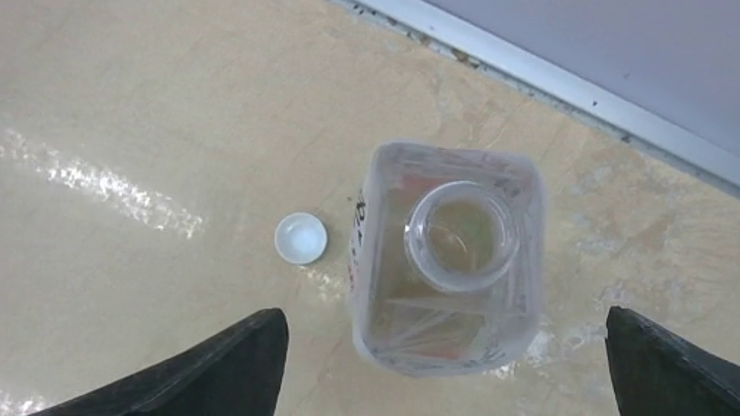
If the arm carries something sideways from the white cap at (300, 234) to the bottle at (476, 305), which direction does it move across the picture, right or left?
right

As a shutter curtain closes across the frame starting from the right, which is hidden last, the bottle at (476, 305) or the white cap at (300, 234)?
the white cap

